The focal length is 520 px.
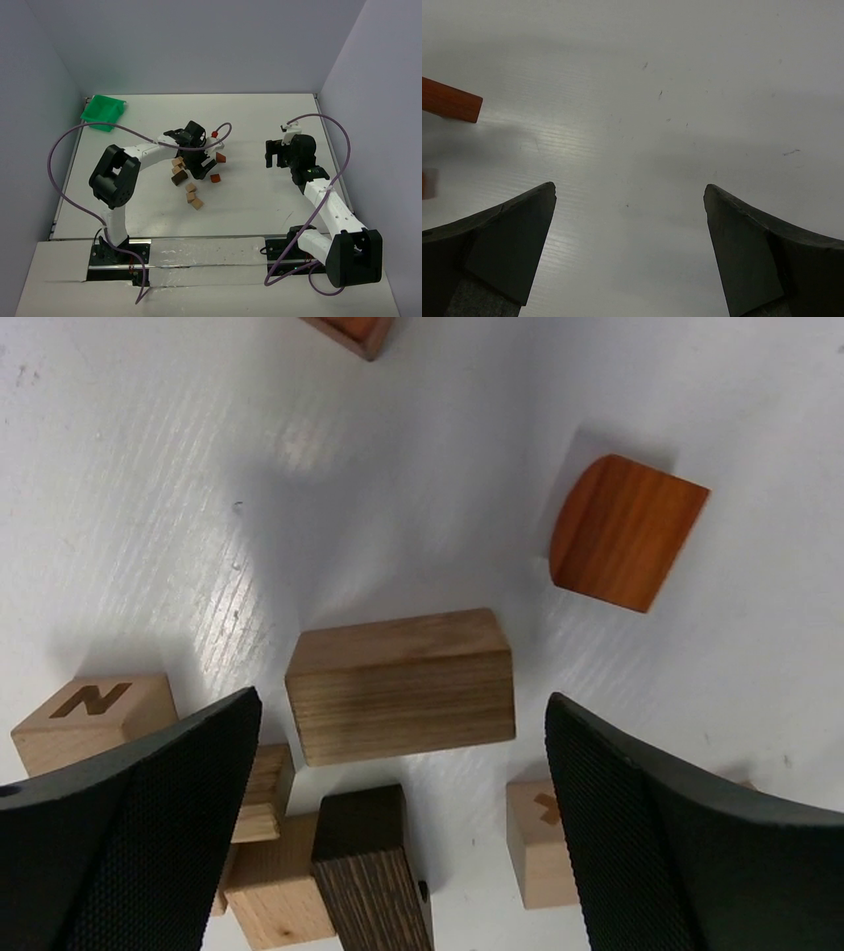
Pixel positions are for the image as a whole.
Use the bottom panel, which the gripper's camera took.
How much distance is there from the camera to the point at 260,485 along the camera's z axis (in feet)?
0.47

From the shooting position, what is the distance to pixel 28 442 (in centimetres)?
13.4

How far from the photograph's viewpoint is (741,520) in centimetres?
15.2

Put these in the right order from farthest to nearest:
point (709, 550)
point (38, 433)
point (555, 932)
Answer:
point (555, 932) > point (709, 550) > point (38, 433)

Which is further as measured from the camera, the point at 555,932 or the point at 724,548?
the point at 555,932

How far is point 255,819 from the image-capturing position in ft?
0.49

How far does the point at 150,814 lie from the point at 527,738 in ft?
0.41

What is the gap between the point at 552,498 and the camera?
0.482ft

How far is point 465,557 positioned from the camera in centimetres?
15.3

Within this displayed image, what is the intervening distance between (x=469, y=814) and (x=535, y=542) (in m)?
0.10

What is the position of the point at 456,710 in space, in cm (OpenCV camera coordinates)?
(1.0, 1.9, 13.8)

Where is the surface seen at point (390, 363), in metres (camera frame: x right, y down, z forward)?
(-0.008, -0.070, 0.131)

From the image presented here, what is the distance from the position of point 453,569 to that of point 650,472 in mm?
58

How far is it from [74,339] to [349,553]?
0.08 m

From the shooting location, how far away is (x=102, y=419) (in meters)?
0.13

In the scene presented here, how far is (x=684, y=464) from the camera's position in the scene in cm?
14.5

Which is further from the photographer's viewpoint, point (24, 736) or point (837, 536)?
point (837, 536)
